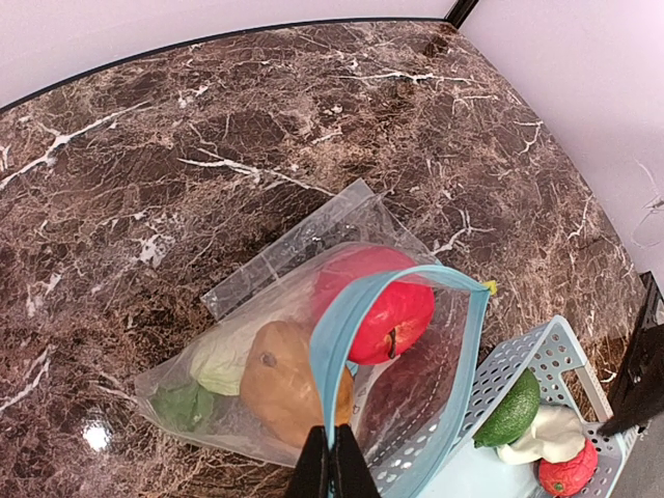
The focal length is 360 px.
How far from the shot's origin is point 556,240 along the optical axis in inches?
17.56

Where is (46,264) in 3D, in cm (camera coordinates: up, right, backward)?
(-1.1, -23.1, -23.5)

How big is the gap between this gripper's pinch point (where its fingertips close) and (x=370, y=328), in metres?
0.112

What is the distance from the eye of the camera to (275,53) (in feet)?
1.342

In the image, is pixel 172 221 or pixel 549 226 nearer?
pixel 172 221

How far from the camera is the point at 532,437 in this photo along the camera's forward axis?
0.902 feet

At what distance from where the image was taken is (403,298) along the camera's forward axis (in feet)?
0.669

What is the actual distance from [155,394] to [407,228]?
0.280 meters

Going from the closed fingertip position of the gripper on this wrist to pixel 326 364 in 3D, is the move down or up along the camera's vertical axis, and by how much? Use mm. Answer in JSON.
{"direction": "up", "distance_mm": 25}

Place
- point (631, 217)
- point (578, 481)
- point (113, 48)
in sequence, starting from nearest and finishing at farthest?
point (578, 481)
point (113, 48)
point (631, 217)

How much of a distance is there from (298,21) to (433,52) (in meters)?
0.241

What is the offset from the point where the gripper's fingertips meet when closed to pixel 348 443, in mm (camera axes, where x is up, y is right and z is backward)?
(7, 4, 14)

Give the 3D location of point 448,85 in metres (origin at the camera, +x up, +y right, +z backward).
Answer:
(0.264, 0.201, -0.505)

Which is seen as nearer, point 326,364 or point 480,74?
point 326,364

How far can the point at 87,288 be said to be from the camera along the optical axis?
242mm

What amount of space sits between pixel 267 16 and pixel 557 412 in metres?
0.619

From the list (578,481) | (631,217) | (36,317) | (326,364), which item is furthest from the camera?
(631,217)

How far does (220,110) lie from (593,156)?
70.9 cm

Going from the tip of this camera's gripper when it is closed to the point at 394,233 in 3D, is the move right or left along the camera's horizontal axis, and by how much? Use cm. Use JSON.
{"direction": "right", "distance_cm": 6.9}

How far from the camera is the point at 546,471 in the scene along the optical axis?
0.867ft

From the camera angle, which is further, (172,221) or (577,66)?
(577,66)

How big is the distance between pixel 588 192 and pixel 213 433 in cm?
71.4

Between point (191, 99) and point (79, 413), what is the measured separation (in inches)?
12.55

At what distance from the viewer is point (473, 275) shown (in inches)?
14.39

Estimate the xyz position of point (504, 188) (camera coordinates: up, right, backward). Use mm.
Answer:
(86, 252, -445)

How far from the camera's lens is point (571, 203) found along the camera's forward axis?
0.501 meters

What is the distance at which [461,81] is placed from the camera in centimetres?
52.6
